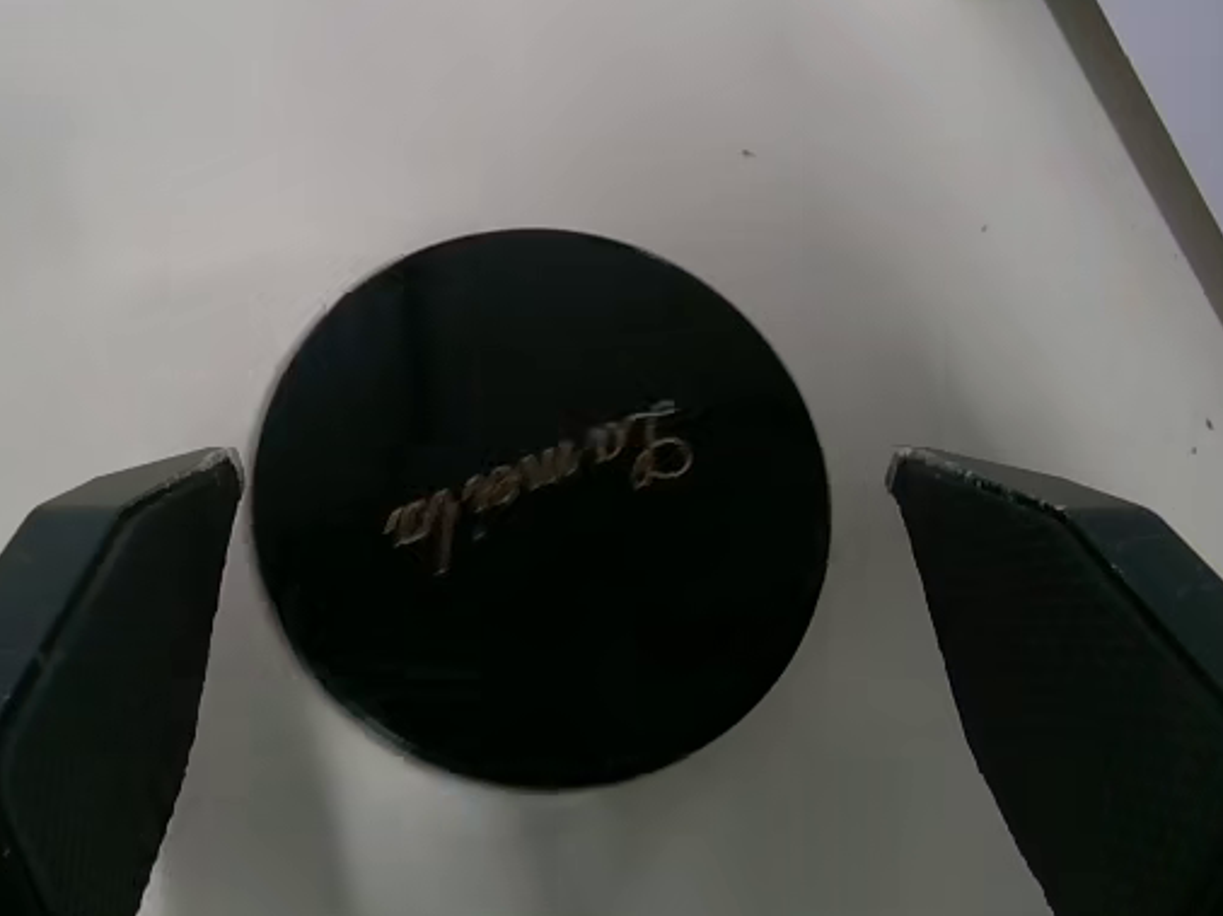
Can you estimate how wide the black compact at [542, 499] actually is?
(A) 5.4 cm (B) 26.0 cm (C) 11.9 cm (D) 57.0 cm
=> A
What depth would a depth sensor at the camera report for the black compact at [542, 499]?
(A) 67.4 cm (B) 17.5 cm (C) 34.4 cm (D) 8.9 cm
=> D
